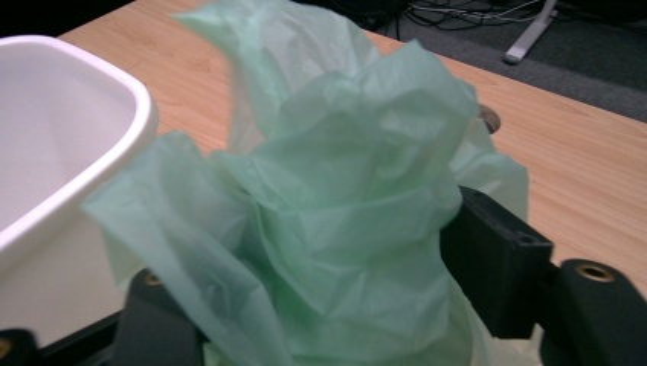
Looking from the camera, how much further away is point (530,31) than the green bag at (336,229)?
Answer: ~146.2 centimeters.
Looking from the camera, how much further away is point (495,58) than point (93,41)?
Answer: ~103.0 centimeters.
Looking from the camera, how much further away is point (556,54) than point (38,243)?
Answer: ~138.5 centimeters.
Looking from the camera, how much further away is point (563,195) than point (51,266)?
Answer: ~16.4 centimeters.
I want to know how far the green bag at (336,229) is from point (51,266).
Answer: ~10.2 centimeters.
